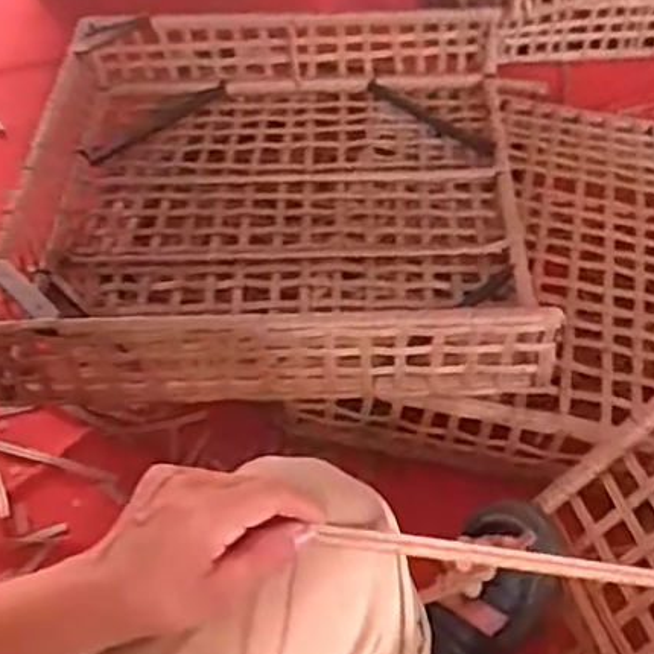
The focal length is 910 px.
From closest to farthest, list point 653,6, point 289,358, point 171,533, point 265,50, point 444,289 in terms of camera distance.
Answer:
point 171,533 < point 289,358 < point 444,289 < point 265,50 < point 653,6

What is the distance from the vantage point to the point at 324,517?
52.7 cm

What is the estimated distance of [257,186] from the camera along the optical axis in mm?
1189

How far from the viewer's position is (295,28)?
121.8 cm

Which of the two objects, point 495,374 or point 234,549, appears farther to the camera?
point 495,374

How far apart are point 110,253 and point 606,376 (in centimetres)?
62.0

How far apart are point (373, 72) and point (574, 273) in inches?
16.70

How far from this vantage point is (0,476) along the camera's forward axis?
111.5 centimetres

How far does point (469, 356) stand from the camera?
37.21 inches

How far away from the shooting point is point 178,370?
3.217 ft

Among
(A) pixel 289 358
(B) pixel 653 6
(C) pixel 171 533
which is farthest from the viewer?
(B) pixel 653 6

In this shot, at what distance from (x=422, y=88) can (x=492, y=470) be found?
0.562m

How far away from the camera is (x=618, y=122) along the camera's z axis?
1.271 meters

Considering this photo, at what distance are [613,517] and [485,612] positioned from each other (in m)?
0.150

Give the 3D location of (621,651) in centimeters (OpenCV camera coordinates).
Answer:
(27.1, 29.9, 83.0)

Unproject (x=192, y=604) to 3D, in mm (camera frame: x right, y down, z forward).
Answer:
(-71, 147, 490)

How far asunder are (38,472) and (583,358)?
666 millimetres

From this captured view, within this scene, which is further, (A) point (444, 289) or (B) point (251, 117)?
(B) point (251, 117)

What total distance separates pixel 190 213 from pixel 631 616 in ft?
2.304

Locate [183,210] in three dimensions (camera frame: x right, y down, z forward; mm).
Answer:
(-183, -149, 1174)

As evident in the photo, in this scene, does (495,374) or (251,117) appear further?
(251,117)

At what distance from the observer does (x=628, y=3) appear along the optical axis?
149.5 cm

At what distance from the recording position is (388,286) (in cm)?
109.8
